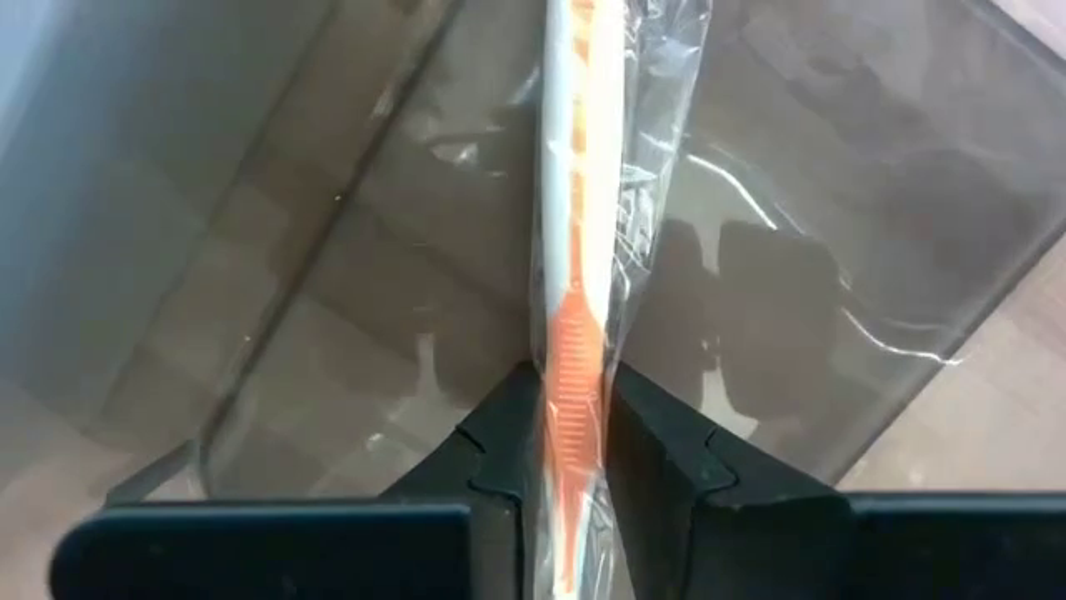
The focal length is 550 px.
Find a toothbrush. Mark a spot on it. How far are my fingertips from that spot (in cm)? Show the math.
Where the fingertips would meet: at (582, 389), depth ≈ 10.9 cm
Toothbrush: at (572, 247), depth ≈ 9.6 cm
Forward = object depth - fingertip depth = 9.6 - 10.9 = -1.3 cm
Right of the fingertips ≈ -0.3 cm
Down from the fingertips ≈ -2.7 cm
Straight-line distance = sqrt(forward^2 + right^2 + down^2) = sqrt((-1.3)^2 + (-0.3)^2 + (-2.7)^2) = 3.0 cm
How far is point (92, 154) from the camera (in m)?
0.102
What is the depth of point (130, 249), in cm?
10.7
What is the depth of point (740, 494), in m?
0.059
